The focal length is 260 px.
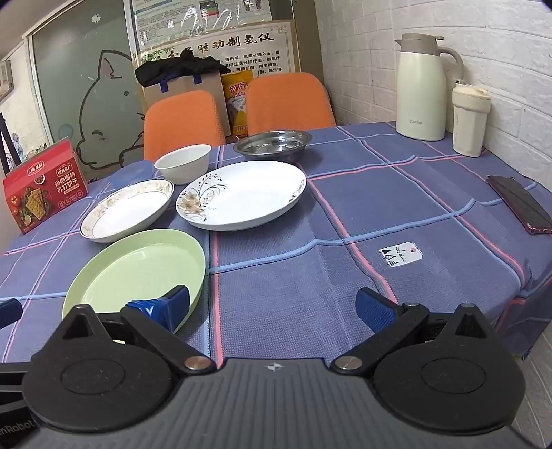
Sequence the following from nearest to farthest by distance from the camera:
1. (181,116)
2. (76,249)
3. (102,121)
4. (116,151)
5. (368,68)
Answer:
(76,249), (368,68), (181,116), (102,121), (116,151)

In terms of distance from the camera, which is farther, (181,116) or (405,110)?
(181,116)

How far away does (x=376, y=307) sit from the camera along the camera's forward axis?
107 millimetres

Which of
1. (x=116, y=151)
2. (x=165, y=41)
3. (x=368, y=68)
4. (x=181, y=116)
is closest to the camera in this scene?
(x=368, y=68)

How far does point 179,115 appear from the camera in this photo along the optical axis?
914 mm

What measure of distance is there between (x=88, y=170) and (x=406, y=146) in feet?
6.028

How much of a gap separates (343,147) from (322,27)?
1082 millimetres

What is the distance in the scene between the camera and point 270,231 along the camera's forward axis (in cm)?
29.2

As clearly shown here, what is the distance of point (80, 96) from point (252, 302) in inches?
69.68

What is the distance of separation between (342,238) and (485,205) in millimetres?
228

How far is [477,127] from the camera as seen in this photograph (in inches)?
14.18

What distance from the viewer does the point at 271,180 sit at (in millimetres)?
379

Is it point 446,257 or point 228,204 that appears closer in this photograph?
point 446,257

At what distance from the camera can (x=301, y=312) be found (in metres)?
0.198

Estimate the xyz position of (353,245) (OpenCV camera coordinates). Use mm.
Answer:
(78, 20, 252)

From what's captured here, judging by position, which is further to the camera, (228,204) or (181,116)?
(181,116)

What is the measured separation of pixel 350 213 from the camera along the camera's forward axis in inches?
11.77

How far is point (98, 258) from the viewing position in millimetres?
267

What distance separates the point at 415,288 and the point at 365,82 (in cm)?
95.0

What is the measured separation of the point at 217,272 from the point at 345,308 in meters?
0.129

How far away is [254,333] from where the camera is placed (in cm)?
18.8

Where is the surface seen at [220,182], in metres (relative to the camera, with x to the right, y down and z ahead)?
(-0.086, -0.068, 0.393)

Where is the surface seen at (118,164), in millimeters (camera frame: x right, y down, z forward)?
(-1044, -410, 1442)
